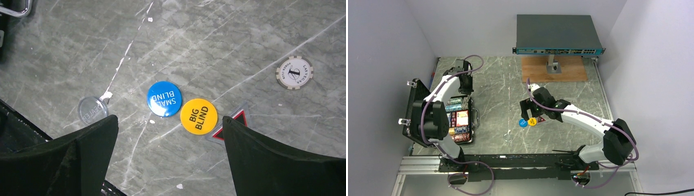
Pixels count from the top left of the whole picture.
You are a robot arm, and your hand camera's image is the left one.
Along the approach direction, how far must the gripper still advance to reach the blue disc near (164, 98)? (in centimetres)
about 7.5 centimeters

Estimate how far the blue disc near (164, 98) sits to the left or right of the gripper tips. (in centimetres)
1.1 centimeters left

